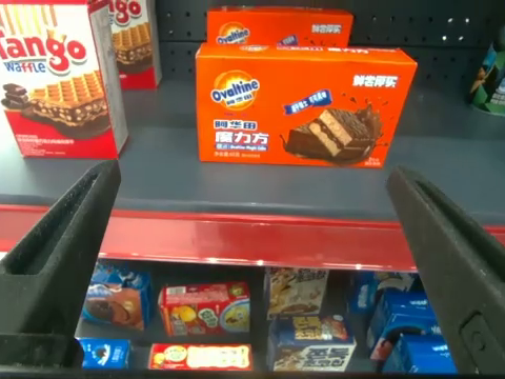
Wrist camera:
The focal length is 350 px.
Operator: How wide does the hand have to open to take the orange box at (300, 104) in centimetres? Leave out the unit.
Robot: 10.0
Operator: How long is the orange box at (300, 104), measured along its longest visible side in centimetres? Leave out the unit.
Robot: 16.7
